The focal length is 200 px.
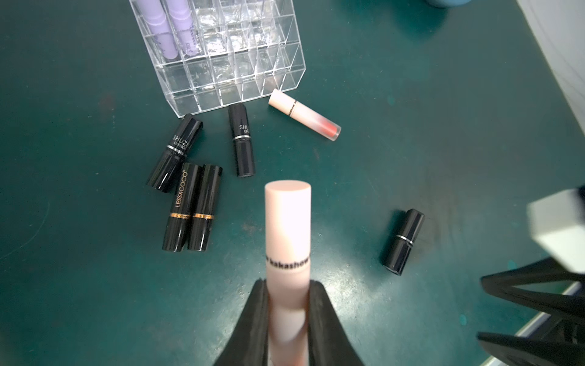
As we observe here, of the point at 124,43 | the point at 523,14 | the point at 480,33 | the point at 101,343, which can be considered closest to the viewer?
the point at 101,343

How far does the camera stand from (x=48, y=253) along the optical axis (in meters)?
0.18

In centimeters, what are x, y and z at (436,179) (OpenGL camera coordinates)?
(20.7, -0.3, -28.7)

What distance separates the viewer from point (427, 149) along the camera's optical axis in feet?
0.96

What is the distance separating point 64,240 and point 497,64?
0.63m

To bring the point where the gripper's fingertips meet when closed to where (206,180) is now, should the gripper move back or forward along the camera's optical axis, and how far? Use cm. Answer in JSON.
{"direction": "forward", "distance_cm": 10.7}

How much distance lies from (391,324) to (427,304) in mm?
57

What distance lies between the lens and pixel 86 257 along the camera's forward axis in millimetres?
185

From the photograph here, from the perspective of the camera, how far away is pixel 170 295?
19.5cm

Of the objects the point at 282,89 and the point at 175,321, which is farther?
the point at 282,89

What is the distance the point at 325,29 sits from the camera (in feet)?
0.93

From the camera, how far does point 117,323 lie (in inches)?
7.20

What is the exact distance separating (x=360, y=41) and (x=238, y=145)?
0.23 m

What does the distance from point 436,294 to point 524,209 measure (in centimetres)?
20.6

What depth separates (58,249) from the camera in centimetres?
18.1

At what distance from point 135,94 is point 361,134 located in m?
0.27

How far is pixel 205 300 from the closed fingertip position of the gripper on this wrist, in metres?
0.15

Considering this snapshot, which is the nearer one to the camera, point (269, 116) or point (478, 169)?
point (269, 116)

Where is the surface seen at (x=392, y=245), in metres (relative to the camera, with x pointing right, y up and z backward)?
(0.127, -0.077, -0.250)

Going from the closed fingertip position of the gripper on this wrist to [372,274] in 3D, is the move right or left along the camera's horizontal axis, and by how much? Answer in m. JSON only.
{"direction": "right", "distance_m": 0.099}

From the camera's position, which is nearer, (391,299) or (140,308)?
(140,308)

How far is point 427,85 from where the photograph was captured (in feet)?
1.02

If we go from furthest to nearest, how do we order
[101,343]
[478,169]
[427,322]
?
[478,169]
[427,322]
[101,343]

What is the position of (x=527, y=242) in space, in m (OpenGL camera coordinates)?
(0.356, -0.092, -0.305)

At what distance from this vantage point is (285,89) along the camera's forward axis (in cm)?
25.5

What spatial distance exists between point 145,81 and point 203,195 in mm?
136

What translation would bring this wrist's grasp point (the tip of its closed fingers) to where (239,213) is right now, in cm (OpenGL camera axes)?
(-5.4, 1.5, -12.6)
